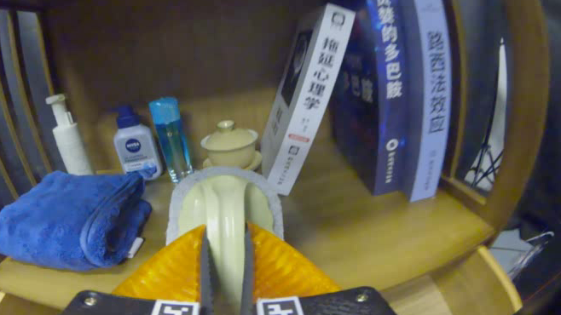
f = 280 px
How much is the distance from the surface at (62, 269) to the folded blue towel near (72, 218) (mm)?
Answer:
~76 millimeters
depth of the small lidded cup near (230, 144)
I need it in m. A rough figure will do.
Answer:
~0.36 meters
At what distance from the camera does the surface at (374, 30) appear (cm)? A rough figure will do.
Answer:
~23 centimeters
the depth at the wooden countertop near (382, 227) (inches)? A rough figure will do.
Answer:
~10 inches
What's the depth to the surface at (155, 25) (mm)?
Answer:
~351 millimeters
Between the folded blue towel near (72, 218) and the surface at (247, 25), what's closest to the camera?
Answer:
The folded blue towel near (72, 218)
